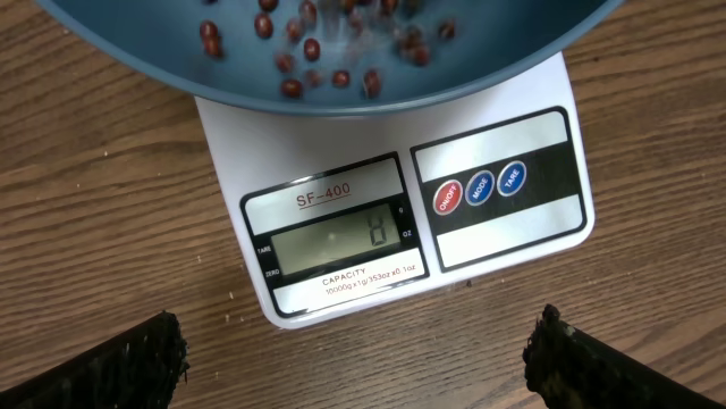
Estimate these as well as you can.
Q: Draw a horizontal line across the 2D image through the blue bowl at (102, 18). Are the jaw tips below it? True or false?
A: True.
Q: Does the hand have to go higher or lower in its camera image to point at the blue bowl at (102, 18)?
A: up
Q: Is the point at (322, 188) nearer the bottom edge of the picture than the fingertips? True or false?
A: False.
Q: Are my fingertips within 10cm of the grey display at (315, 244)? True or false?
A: True.
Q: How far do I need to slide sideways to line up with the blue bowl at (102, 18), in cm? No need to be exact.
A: left 6
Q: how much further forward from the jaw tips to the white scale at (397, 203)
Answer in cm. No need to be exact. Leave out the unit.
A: 7
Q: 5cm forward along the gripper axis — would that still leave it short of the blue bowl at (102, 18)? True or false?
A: False.
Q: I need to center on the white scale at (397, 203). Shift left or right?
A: right
